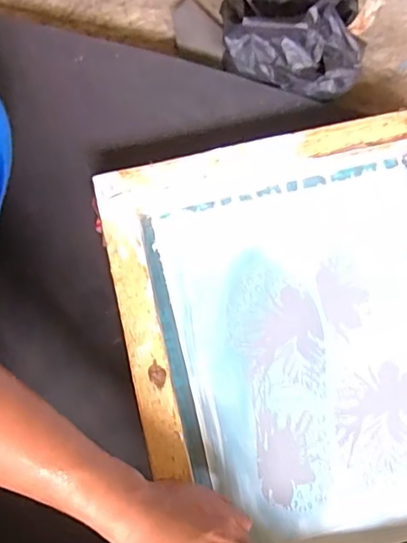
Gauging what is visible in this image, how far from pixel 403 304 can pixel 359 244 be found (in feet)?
0.261

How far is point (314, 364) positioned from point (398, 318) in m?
0.102

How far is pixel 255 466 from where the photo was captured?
51.5 cm

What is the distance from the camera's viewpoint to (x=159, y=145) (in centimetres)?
61.8

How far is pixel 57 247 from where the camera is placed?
2.004ft

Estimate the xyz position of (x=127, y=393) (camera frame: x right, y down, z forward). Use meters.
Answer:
(-0.076, 0.126, 0.533)

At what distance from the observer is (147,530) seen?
39.6 cm

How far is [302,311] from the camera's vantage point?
55.9 centimetres

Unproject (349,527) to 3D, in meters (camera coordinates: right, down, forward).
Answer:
(0.143, 0.252, 0.489)

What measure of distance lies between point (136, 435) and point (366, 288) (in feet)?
0.929

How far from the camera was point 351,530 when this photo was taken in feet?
1.602

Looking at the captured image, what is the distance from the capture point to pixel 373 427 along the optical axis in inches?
20.40

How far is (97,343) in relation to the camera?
1.816ft

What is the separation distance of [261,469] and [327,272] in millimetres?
216

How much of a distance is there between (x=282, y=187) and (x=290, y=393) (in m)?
0.223

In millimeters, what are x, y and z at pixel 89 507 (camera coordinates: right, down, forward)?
(-84, 176, 382)

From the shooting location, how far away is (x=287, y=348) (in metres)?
0.550

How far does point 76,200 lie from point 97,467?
0.324 meters
